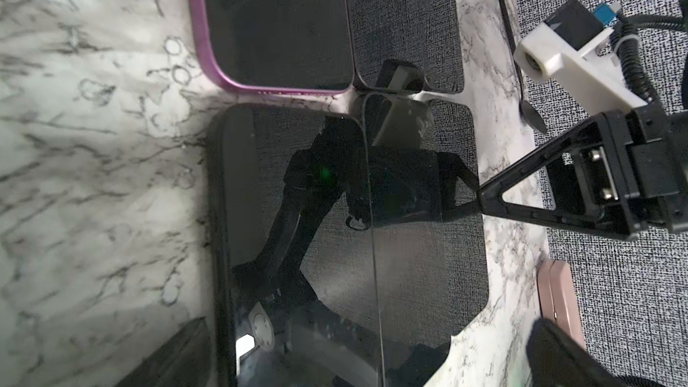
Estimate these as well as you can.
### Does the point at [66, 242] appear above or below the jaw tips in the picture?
Above

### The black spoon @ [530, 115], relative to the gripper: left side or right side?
Right

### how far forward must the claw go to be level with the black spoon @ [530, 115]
35.0 centimeters

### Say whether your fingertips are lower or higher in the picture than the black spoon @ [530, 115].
Lower

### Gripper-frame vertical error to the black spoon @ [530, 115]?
Down 7.0 centimeters

